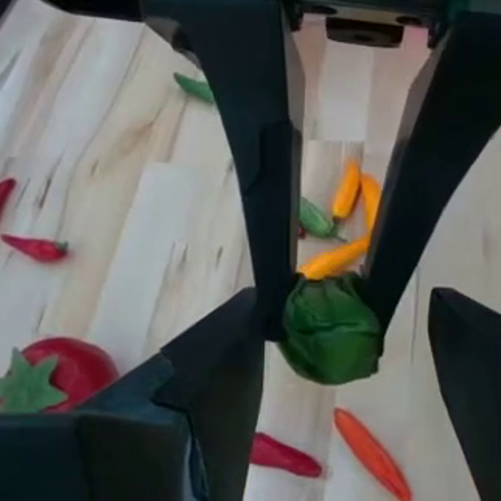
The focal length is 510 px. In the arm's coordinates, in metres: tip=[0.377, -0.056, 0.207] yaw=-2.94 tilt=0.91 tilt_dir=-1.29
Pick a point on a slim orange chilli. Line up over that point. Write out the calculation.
Slim orange chilli: pixel (366, 447)
Going straight down, the gripper lands at: (358, 451)
Error right in the picture ~ 0.005 m
Error up in the picture ~ 0.002 m
Picture right, in the arm's axes = (cos(yaw), sin(yaw)) = (cos(-2.94), sin(-2.94)) = (-0.980, -0.200)
Picture up, in the arm's axes = (-sin(yaw), cos(yaw)) = (0.200, -0.980)
Move = error right * picture right + error up * picture up = 0.005 * (-0.980, -0.200) + 0.002 * (0.200, -0.980) = (-0.004, -0.003) m
New position = tip + move = (0.377, -0.056) + (-0.004, -0.003) = (0.373, -0.059) m
Distance to move = sqrt((-0.004)**2 + (-0.003)**2) = 0.005 m
Lined up to begin with (within 0.02 m)? 0.005 < 0.02, so yes
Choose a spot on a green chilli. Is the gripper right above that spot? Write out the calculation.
Green chilli: pixel (193, 86)
Going straight down, the gripper lands at: (358, 451)
Error right in the picture ~ -0.125 m
Error up in the picture ~ 0.294 m
Picture right, in the arm's axes = (cos(yaw), sin(yaw)) = (cos(-2.94), sin(-2.94)) = (-0.980, -0.200)
Picture up, in the arm's axes = (-sin(yaw), cos(yaw)) = (0.200, -0.980)
Move = error right * picture right + error up * picture up = -0.125 * (-0.980, -0.200) + 0.294 * (0.200, -0.980) = (0.181, -0.263) m
New position = tip + move = (0.377, -0.056) + (0.181, -0.263) = (0.558, -0.319) m
Distance to move = sqrt(0.181**2 + (-0.263)**2) = 0.319 m
Lined up (within 0.02 m)? 0.319 >= 0.02, so no
